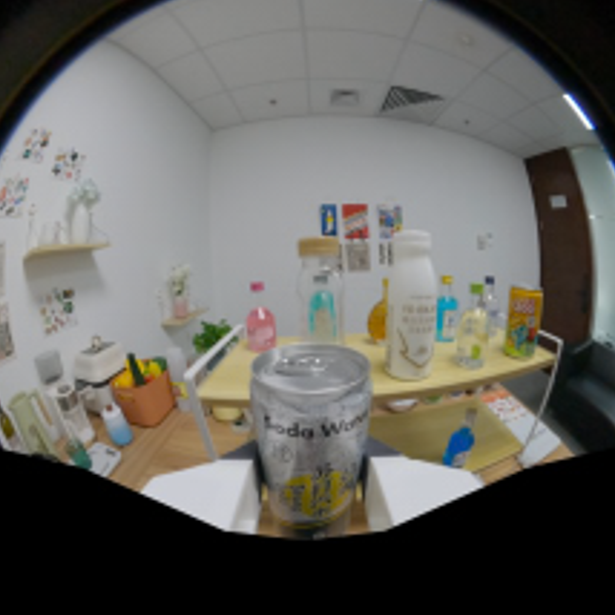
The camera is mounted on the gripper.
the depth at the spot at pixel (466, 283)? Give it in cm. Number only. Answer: 199.5
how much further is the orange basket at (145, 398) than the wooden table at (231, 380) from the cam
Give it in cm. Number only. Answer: 31.9
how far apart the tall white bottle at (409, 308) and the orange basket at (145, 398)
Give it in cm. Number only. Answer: 71.8
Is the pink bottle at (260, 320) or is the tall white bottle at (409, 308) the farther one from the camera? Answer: pink bottle
